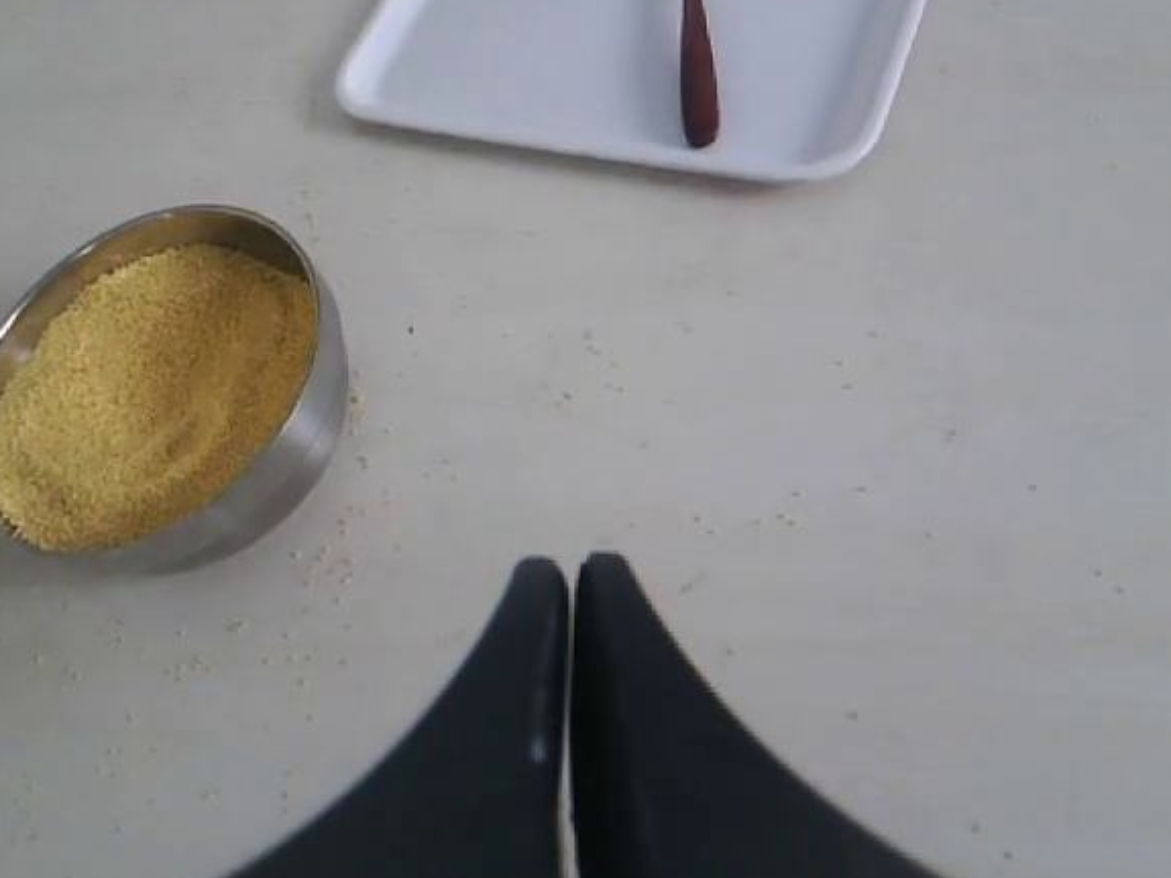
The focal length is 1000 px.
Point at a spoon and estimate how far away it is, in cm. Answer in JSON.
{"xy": [705, 127], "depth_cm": 41.6}
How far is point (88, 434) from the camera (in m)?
0.368
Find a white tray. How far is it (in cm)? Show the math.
Pixel: (524, 27)
Edges: (353, 47), (909, 47)
Size in the image = 909 - 353 = 556 px
Physical size ≈ 26.1 cm
Distance = focal length × physical size / size in the image = 1000 × 26.1 / 556 = 46.9 cm
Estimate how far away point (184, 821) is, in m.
0.335
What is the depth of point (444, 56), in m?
0.490
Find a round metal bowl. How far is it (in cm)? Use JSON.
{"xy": [275, 483], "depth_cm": 33.0}
